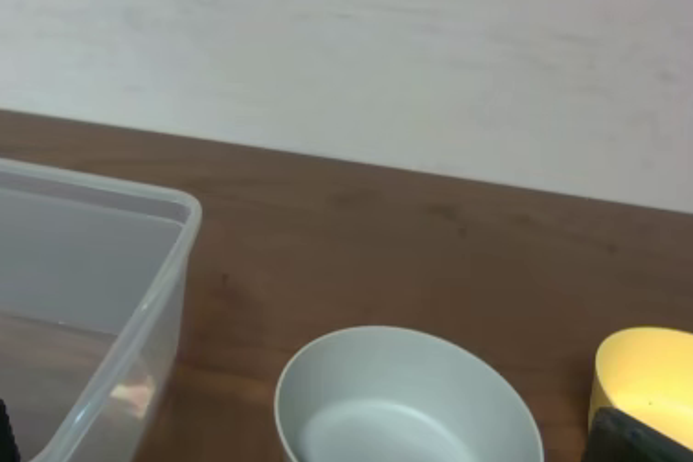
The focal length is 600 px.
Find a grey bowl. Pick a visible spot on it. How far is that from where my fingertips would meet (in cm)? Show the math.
Where the fingertips would meet: pixel (287, 452), depth ≈ 9.5 cm
Grey bowl: pixel (405, 438), depth ≈ 31.1 cm
Forward = object depth - fingertip depth = 31.1 - 9.5 = 21.6 cm
Right of the fingertips ≈ 6.1 cm
Down from the fingertips ≈ 7.3 cm
Straight-line distance = √(forward² + right² + down²) = √(21.6² + 6.1² + 7.3²) = 23.6 cm
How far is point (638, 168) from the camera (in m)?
0.58
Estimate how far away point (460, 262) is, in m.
0.47
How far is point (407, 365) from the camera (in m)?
0.32
